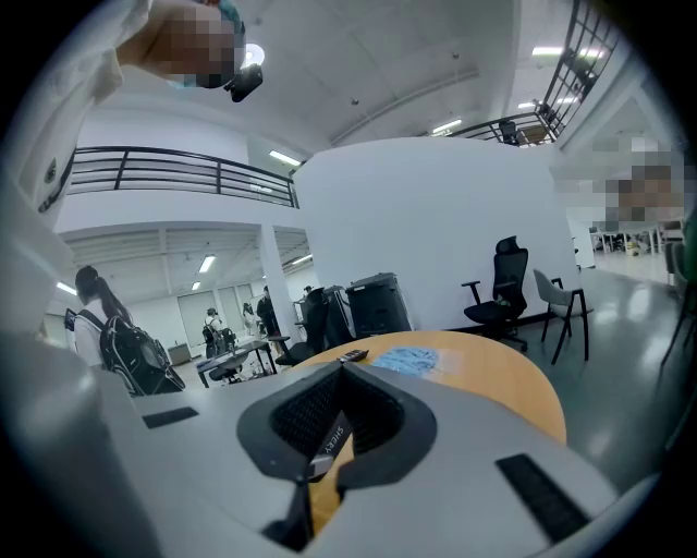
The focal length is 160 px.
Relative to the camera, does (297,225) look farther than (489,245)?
Yes

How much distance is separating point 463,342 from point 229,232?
11.269 feet

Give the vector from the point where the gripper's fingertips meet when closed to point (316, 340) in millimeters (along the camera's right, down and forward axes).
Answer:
(-295, 539, 1431)

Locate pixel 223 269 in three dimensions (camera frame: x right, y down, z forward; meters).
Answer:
(-3.548, -0.297, 4.078)

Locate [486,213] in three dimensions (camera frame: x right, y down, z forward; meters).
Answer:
(1.632, -0.787, 1.512)

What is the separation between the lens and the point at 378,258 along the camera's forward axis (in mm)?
2308

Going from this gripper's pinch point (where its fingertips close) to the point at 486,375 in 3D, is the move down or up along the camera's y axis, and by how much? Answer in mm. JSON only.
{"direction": "down", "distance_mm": 221}

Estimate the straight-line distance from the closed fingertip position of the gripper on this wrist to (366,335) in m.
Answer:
1.76

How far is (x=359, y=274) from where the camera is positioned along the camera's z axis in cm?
249.3

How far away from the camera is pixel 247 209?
2147 millimetres

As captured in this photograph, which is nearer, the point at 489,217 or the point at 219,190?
the point at 489,217

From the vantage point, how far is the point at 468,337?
59.7cm

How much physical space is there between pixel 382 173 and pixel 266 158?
4.14m

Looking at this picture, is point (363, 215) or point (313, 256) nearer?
point (363, 215)

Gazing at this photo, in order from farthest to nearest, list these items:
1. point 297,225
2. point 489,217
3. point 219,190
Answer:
point 297,225
point 219,190
point 489,217

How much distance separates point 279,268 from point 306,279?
3.24m

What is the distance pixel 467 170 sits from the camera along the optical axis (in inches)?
60.03

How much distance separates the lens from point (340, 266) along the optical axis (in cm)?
266.1

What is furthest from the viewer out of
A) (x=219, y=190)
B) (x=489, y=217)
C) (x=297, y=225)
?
(x=297, y=225)

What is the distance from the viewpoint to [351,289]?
70.87 inches

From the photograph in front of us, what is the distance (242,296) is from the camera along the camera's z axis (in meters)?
5.16

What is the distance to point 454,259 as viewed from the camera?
179.0cm

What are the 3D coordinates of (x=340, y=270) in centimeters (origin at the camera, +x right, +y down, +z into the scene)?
(-11.3, -15.0, 267.1)

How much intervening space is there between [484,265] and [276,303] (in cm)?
284.7

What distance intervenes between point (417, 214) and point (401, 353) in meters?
1.91

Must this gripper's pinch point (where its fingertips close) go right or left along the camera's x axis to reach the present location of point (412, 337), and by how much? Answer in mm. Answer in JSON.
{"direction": "right", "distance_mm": 343}

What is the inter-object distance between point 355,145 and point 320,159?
72.1 centimetres
